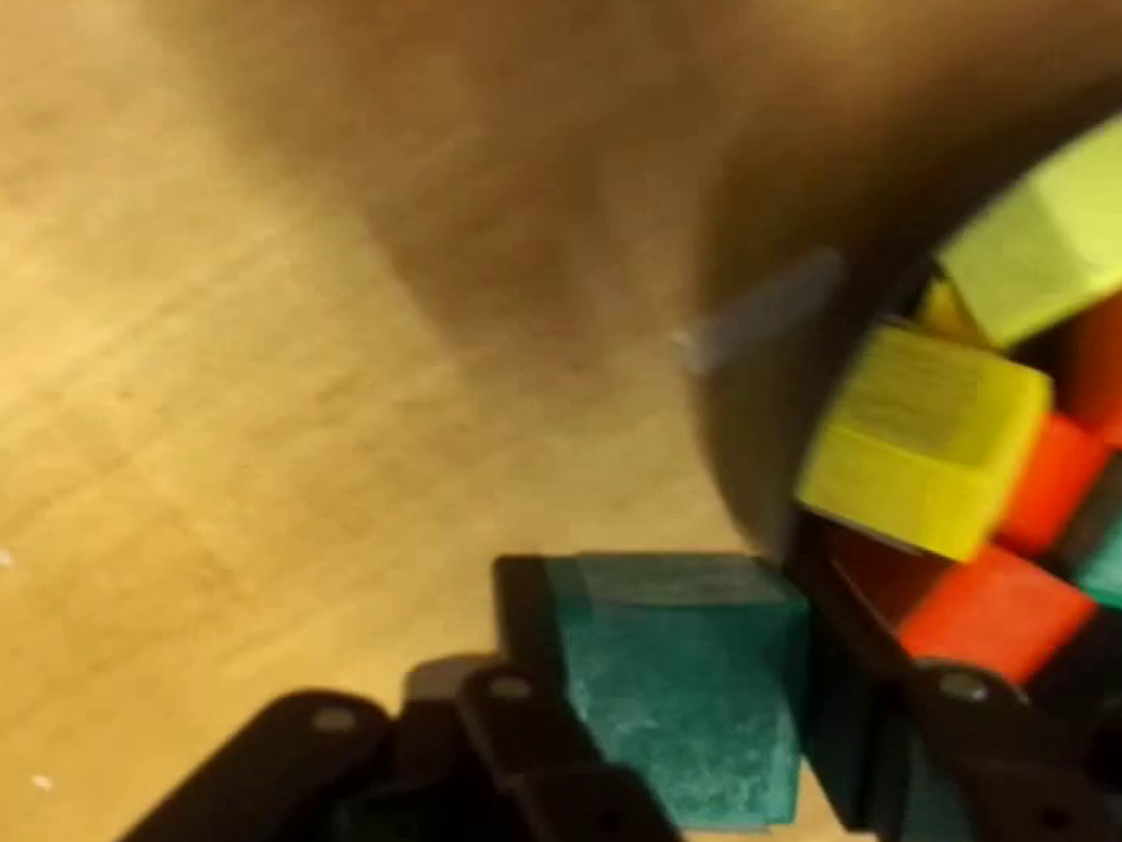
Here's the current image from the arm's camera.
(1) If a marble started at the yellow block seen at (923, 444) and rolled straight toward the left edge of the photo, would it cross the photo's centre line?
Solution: yes
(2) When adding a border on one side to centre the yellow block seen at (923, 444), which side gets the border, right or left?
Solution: right
